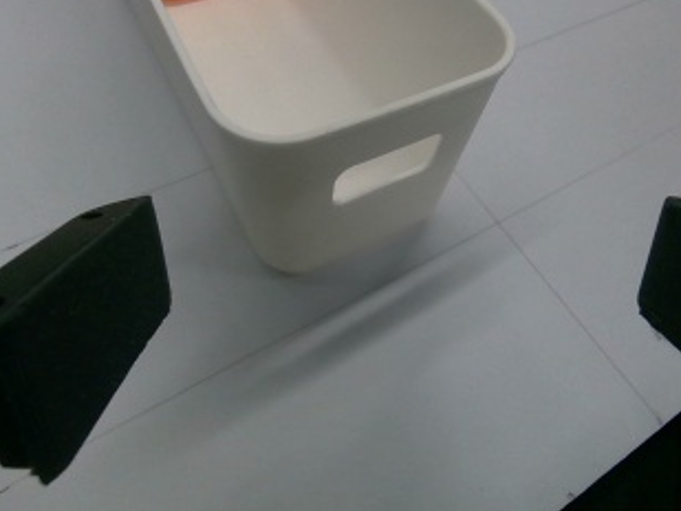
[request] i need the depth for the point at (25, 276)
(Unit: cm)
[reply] 6.5 cm
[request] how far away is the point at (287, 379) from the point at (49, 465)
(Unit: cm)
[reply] 12.7 cm
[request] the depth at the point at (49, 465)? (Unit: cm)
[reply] 6.4 cm
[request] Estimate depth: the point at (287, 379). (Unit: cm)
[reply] 18.8 cm
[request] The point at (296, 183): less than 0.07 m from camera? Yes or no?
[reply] No
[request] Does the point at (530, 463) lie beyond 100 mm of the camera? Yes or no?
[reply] Yes
